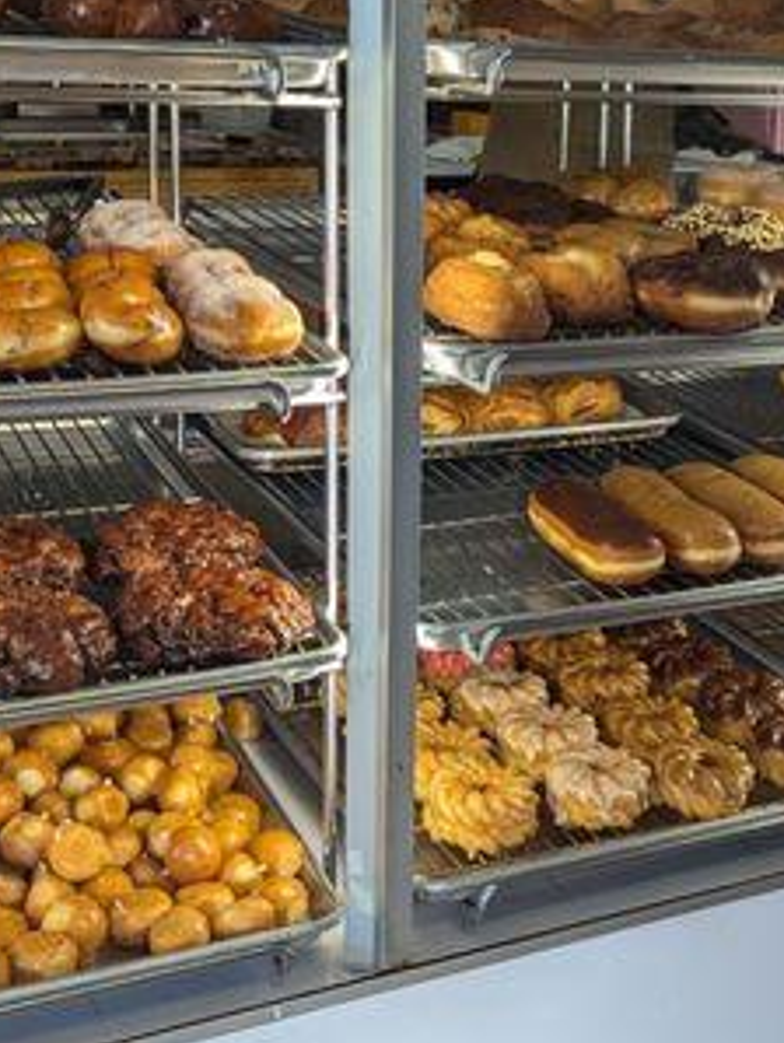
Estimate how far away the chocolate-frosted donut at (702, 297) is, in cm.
214.6
